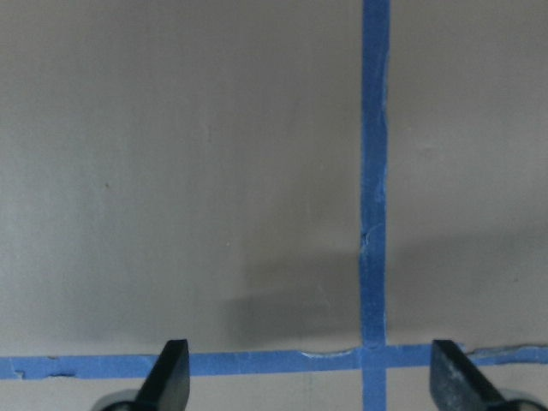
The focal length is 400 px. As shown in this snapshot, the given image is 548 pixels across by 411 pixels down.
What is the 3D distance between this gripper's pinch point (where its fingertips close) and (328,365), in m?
0.01

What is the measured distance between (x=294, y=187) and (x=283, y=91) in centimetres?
3.7

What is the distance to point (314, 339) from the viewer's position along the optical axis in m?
0.16

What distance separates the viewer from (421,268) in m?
0.16

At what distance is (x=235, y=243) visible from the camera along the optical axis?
6.19 inches

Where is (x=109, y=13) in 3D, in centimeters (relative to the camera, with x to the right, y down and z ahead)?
(-6.1, -7.0, 14.4)

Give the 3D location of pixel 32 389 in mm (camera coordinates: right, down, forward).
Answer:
(-102, 76, 165)

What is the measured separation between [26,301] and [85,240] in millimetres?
36

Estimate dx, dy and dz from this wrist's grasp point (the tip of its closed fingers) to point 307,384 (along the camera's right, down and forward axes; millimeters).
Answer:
(1, 17, 6)

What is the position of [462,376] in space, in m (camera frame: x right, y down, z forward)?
(0.056, 0.051, 0.119)

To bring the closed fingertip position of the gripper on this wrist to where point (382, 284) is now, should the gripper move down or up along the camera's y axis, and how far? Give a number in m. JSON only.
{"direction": "up", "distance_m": 0.026}

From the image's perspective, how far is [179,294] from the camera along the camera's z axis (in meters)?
0.16

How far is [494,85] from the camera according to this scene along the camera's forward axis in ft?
0.49

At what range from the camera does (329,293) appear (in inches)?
6.33

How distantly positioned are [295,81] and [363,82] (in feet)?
0.08

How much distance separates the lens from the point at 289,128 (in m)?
0.15

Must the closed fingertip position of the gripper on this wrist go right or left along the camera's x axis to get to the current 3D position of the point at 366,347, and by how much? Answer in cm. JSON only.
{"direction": "right", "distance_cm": 2.5}

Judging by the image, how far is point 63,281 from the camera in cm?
15.8

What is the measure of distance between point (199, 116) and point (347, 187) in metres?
0.06

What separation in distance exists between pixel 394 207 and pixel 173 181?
0.09 meters

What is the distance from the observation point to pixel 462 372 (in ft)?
0.39
